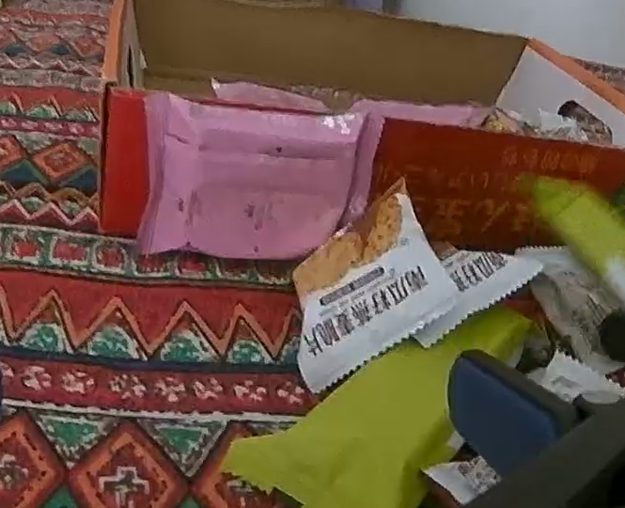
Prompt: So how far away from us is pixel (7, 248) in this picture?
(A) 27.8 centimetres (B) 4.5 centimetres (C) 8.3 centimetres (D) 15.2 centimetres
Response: (A)

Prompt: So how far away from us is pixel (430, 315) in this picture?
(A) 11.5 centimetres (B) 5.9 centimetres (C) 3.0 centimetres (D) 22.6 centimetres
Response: (D)

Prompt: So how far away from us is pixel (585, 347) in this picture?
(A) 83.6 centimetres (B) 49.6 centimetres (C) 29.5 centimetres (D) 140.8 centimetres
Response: (C)

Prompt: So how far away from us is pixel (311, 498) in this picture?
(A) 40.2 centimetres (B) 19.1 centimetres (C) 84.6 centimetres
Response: (B)

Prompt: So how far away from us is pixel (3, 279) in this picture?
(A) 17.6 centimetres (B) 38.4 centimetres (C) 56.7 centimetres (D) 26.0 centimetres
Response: (D)

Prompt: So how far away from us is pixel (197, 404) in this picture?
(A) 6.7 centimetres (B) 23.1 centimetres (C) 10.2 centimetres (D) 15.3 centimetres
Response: (B)

